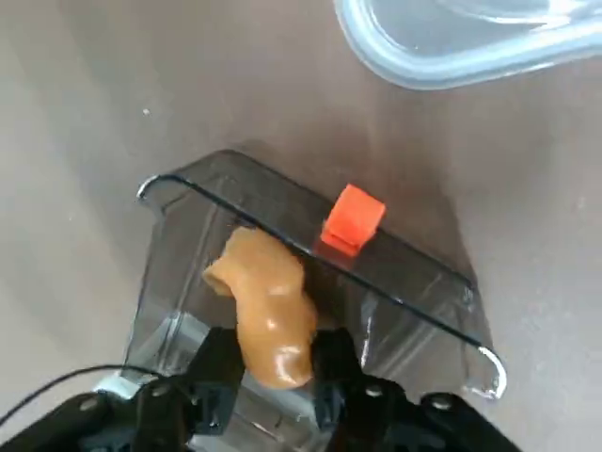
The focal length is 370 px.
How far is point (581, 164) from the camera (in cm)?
11.3
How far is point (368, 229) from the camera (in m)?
0.115
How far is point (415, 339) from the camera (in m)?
0.163
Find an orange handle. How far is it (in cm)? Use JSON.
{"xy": [353, 218], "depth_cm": 11.4}
